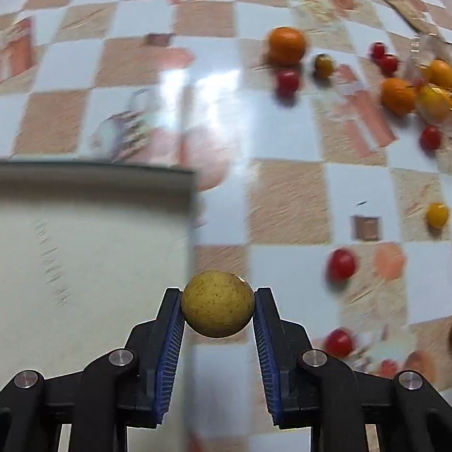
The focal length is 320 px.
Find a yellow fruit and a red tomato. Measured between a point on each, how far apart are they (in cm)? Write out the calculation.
Yellow fruit: pixel (216, 301), depth ≈ 9.6 cm
Red tomato: pixel (340, 344), depth ≈ 18.3 cm
Gap across the image ≈ 9.7 cm
Depth gap = 18.3 - 9.6 = 8.7 cm
Distance = √(gap across the image² + depth gap²) = √(9.7² + 8.7²) = 13.0 cm
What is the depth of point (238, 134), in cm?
23.9
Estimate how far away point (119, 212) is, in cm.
20.8
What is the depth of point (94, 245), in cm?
19.9
